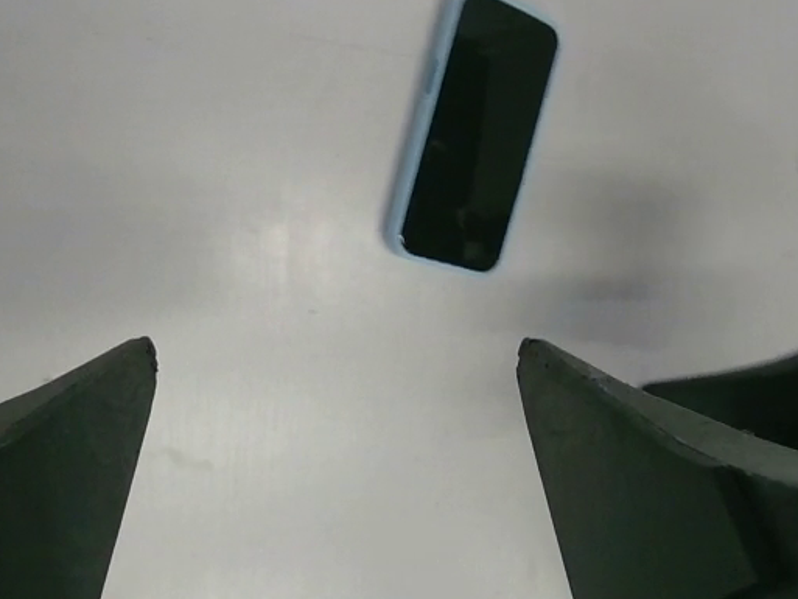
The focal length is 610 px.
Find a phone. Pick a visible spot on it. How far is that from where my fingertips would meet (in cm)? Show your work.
Where the fingertips would meet: at (336, 352), depth: about 14.9 cm
Phone: at (486, 78), depth: about 33.8 cm
Forward = object depth - fingertip depth = 33.8 - 14.9 = 18.9 cm
Right of the fingertips: about 8.1 cm
Down from the fingertips: about -13.0 cm
Straight-line distance = sqrt(forward^2 + right^2 + down^2) = sqrt(18.9^2 + 8.1^2 + (-13.0)^2) = 24.3 cm
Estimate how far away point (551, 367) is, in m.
0.13
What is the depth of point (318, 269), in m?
0.33
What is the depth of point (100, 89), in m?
0.27
